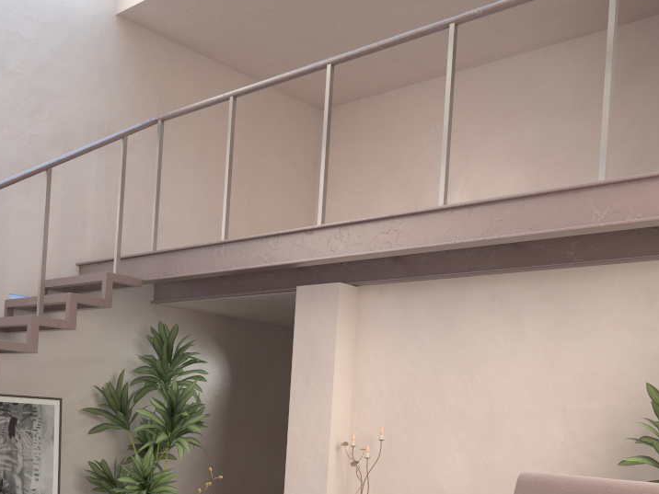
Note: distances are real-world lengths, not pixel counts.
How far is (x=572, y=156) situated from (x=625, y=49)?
0.84 metres

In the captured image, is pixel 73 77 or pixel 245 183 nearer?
pixel 73 77

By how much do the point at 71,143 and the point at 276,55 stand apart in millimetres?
1983

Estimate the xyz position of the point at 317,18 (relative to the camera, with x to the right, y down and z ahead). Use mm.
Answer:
(-79, -1731, 7064)

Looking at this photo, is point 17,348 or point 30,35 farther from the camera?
point 30,35

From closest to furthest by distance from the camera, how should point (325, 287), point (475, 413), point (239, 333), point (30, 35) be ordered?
1. point (475, 413)
2. point (325, 287)
3. point (30, 35)
4. point (239, 333)

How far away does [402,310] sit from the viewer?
5.30 meters

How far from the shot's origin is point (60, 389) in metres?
6.47

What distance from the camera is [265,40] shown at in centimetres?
752

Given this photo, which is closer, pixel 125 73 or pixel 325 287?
pixel 325 287

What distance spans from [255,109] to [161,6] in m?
1.44

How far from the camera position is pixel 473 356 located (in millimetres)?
4859

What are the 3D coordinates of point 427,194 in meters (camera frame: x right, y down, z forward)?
(0.88, -0.45, 7.73)

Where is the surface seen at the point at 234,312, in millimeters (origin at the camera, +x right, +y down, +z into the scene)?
(-828, 570, 7346)

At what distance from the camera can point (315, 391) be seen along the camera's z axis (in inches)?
214

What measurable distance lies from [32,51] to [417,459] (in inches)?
165

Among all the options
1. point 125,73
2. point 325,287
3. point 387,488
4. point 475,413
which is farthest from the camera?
point 125,73

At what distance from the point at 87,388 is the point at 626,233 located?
4.31 m

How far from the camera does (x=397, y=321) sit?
5317 mm

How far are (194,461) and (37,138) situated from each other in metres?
2.89

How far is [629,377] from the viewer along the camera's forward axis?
417 cm

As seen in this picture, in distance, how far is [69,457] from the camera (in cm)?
644

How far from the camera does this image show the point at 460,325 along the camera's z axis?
4969mm
